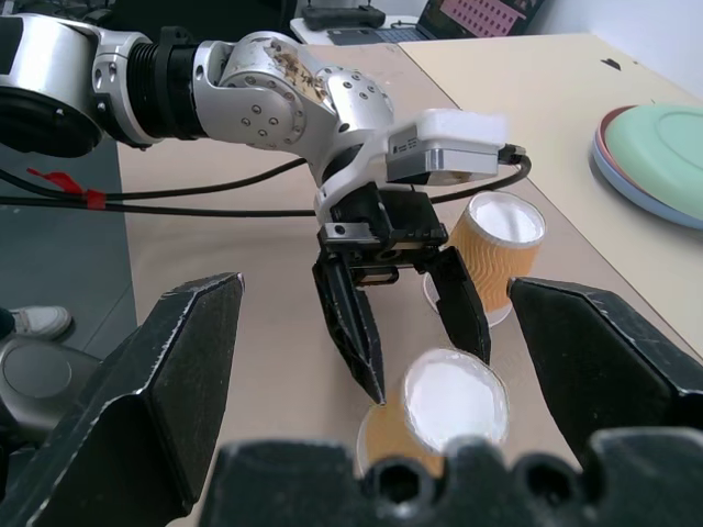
**Distance to the point at 151,161 exceeds distance to the point at 428,226 by how much in m? Answer in JSON.**
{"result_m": 0.156}

**Checking: how far is the point at 412,83 from my camera right now in m? Answer in JSON.**
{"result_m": 0.588}

**If you stretched a string from the point at 260,64 straight to the point at 151,161, how long would it be in m? Answer in JSON.**
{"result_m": 0.202}

**Can you see whether the point at 260,64 or the point at 417,124 is farther from the camera? Answer in JSON.**
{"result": "point at 260,64"}

**Between the point at 591,48 and the point at 38,45, how far is it in m? Answer in JSON.**
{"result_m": 0.852}

**Depth reading at the point at 38,45 in m? Answer in JSON.**
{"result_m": 0.234}

**What is the Euclidean distance between the point at 428,226 and the point at 412,83 in m? Answer in JSON.**
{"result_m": 0.418}

